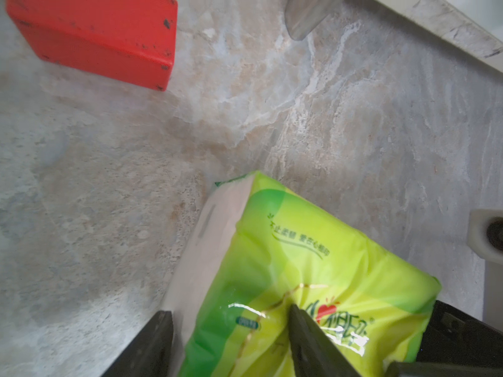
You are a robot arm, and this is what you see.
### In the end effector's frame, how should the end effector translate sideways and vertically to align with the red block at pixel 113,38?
The gripper should go 0.046 metres to the left and 0.102 metres up.

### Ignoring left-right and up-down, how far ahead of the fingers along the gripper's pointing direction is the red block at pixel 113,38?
Roughly 0.036 metres.

